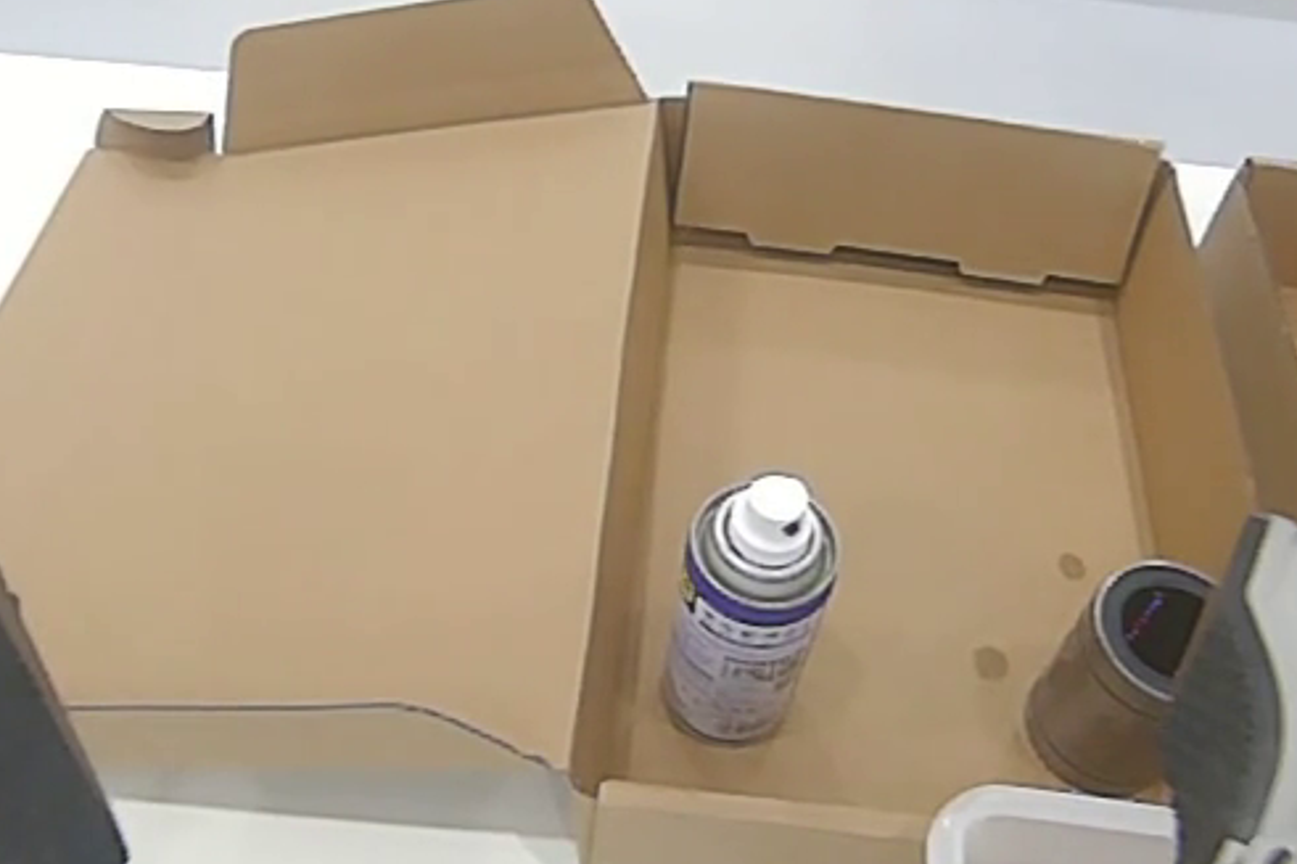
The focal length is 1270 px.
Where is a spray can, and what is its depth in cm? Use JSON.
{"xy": [751, 616], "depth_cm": 35.9}
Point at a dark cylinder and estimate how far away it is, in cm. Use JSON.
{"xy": [1113, 714], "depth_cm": 39.0}
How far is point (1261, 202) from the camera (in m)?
0.546
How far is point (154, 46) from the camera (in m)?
2.001
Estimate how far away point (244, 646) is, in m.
0.394
